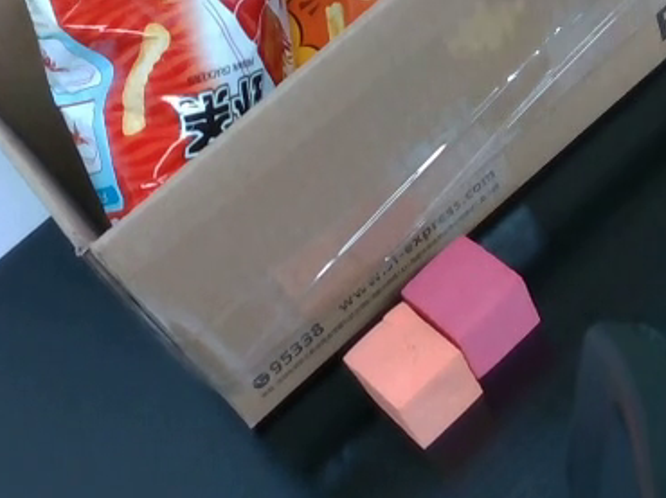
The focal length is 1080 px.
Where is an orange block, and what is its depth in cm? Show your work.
Pixel: (416, 376)
Edges: (373, 329), (457, 418)
Apparent span = sqrt((457 - 373)**2 + (418 - 329)**2) = 122 px
Physical span ~ 5.0 cm
Depth = focal length * physical span / apparent span = 1080 * 5.0 / 122 = 44.3 cm
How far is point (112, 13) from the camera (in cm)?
42.4
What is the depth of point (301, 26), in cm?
52.6
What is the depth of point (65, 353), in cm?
57.9
